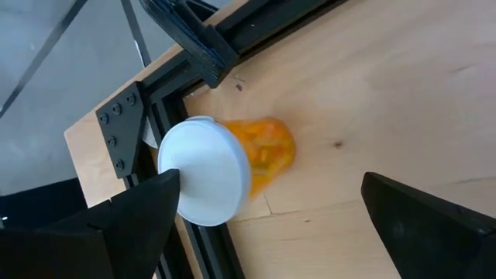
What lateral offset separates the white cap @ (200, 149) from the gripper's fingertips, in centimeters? Left: 3.1cm
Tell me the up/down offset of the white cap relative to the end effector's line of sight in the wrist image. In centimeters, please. Up: 1.6cm
